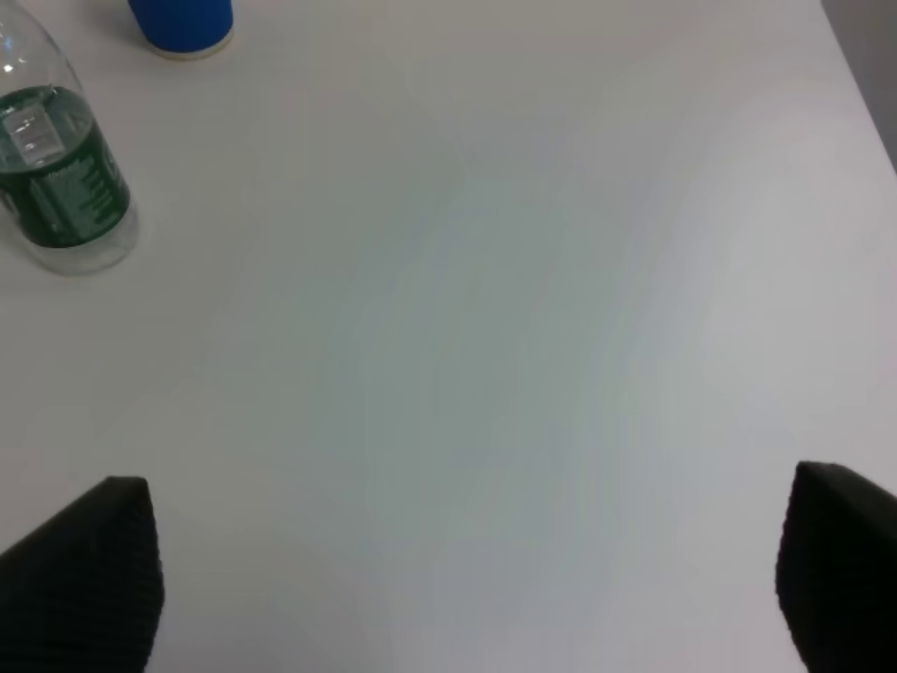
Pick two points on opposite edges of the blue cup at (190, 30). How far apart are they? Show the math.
True span ≈ 5.2 cm
Edges: (142, 30), (231, 30)
Apparent span = 231 - 142 = 89 px
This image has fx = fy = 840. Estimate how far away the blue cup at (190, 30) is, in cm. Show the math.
Distance = focal length · true span / apparent span = 840 · 5.2 / 89 = 49.1 cm
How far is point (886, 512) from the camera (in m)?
0.104
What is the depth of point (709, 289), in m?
0.425
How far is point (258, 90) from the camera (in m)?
0.514
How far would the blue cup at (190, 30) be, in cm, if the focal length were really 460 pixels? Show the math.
Distance = focal length · true span / apparent span = 460 · 5.2 / 89 = 26.9 cm
